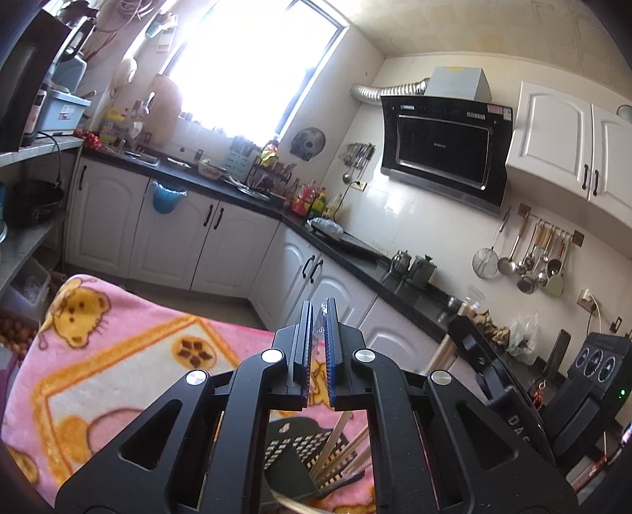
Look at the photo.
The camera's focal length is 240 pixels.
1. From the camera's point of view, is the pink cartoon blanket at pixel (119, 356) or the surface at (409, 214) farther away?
The surface at (409, 214).
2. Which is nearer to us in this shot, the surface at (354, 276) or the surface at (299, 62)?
The surface at (354, 276).
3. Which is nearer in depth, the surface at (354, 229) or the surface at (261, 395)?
The surface at (261, 395).
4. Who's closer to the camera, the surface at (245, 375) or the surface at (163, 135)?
The surface at (245, 375).
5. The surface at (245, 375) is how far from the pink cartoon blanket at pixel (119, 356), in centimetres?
39.0 centimetres.
